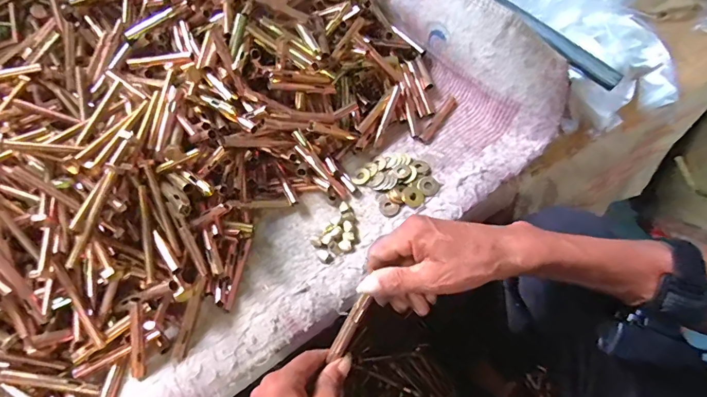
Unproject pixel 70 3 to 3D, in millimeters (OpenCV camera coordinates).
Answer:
(-362, -250, 509)

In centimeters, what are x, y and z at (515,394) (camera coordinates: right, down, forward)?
(31.8, 38.5, 78.1)

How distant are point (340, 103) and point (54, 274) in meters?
0.37

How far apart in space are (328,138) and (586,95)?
1.178ft

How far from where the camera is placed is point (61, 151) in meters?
0.39

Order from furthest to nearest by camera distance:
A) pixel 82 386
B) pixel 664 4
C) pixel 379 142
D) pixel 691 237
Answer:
pixel 691 237 > pixel 664 4 > pixel 379 142 > pixel 82 386

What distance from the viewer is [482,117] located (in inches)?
21.13

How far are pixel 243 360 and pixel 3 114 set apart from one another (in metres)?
0.39

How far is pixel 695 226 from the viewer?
90.2 centimetres

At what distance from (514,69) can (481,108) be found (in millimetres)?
73

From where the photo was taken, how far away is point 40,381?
1.243ft

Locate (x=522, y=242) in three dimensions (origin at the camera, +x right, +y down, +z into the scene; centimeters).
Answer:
(13.9, 3.7, 32.8)

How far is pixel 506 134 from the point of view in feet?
1.71

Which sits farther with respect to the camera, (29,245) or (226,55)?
(226,55)

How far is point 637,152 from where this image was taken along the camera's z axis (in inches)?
29.31

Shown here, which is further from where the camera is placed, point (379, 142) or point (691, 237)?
point (691, 237)

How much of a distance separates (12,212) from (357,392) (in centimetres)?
60.0

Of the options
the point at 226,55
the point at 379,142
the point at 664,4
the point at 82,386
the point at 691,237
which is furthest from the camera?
the point at 691,237

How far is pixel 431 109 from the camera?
0.55 m

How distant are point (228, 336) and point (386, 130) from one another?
313mm

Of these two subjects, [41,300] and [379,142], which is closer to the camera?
[41,300]

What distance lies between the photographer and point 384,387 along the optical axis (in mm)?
745

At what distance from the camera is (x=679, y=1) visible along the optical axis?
0.70 m
